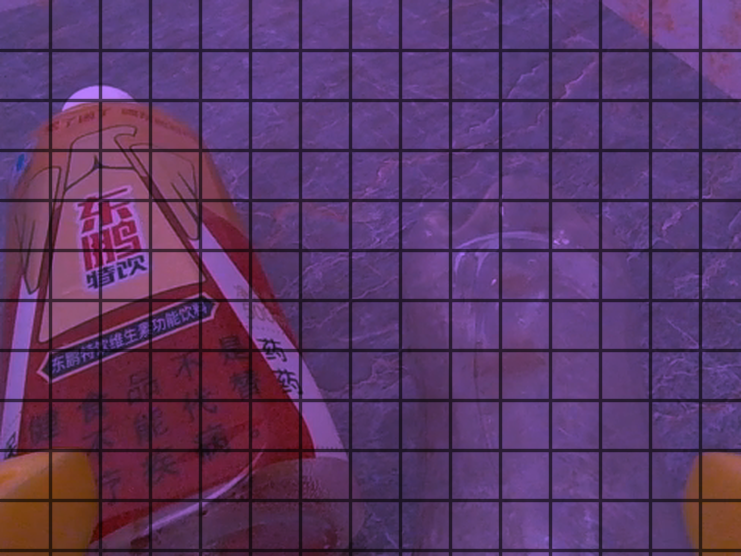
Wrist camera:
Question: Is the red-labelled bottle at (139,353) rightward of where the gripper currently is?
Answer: No

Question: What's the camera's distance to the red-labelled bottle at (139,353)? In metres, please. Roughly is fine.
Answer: 0.12 metres

